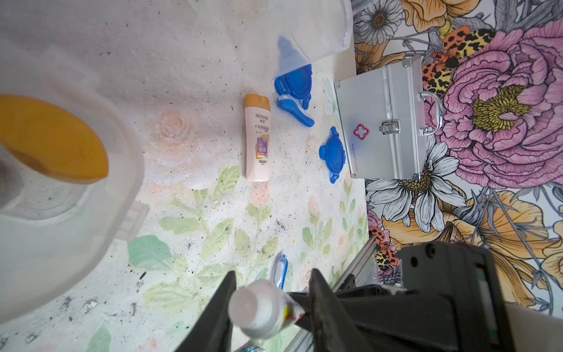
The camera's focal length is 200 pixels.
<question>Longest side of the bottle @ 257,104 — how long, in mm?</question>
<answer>118 mm</answer>
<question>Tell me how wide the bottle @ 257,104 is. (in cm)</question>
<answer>3.3 cm</answer>
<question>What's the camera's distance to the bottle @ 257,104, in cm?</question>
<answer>28.5 cm</answer>
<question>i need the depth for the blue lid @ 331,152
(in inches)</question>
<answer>18.4 in</answer>
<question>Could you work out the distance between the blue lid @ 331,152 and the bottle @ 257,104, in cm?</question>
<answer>24.8 cm</answer>
